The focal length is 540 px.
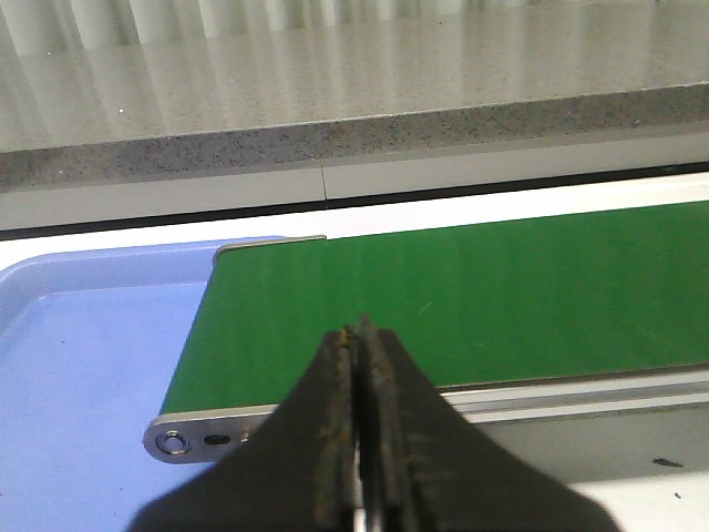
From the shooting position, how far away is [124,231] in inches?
22.59

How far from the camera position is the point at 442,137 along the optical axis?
1.755ft

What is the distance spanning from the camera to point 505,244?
1.138ft

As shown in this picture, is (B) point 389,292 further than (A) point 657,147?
No

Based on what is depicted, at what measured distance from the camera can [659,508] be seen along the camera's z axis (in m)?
0.261

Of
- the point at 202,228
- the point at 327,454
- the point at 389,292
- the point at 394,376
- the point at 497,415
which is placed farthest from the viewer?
the point at 202,228

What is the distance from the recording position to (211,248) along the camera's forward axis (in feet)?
1.511

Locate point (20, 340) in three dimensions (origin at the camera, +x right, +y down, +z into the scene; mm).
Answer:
(-256, 76, 419)

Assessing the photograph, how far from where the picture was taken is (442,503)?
0.198 feet

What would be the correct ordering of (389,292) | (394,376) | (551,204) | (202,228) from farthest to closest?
(202,228)
(551,204)
(389,292)
(394,376)

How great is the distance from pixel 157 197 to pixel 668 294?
471 millimetres

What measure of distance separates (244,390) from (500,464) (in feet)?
0.680

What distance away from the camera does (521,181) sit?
0.570 meters

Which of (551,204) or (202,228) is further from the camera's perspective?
(202,228)

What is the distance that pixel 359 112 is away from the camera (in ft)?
1.765

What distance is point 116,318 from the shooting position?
43.1cm

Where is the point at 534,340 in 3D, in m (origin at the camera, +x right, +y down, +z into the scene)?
(0.088, 0.049, 0.268)

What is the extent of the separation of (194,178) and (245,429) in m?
0.366

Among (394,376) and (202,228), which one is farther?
(202,228)

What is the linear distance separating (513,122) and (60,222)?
477 mm

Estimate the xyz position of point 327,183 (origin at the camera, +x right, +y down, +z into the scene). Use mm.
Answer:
(-29, -60, 565)

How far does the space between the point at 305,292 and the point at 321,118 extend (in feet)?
0.852

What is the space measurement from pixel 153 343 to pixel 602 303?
0.302 m
